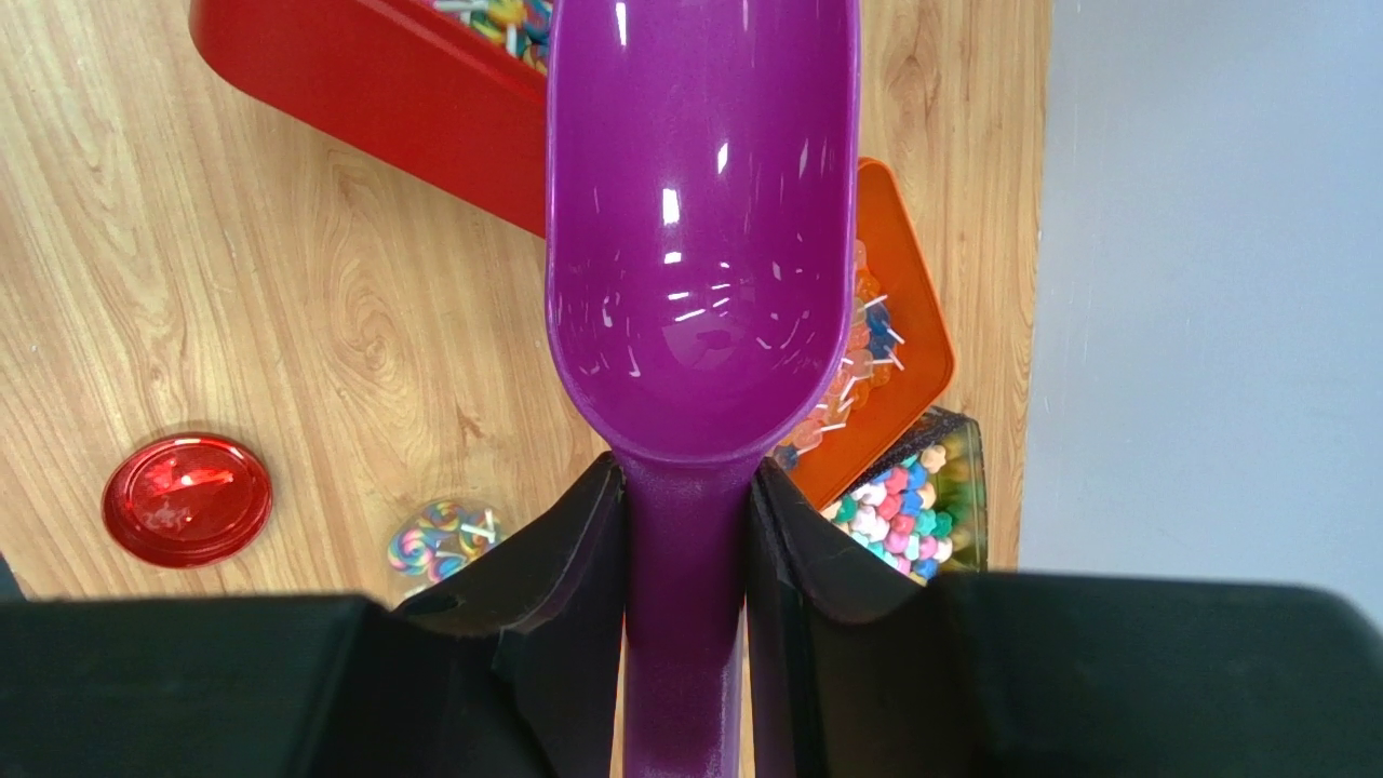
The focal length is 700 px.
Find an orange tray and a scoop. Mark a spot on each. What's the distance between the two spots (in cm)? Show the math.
Orange tray: at (828, 468), depth ≈ 49.3 cm
Scoop: at (703, 90), depth ≈ 10.8 cm
Difference across the image ≈ 14.4 cm
Depth difference = 49.3 - 10.8 = 38.5 cm
Total distance = sqrt(difference across the image^2 + depth difference^2) = sqrt(14.4^2 + 38.5^2) = 41.1 cm
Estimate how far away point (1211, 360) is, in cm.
51.0
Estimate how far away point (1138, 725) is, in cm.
3.0
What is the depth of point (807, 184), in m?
0.112
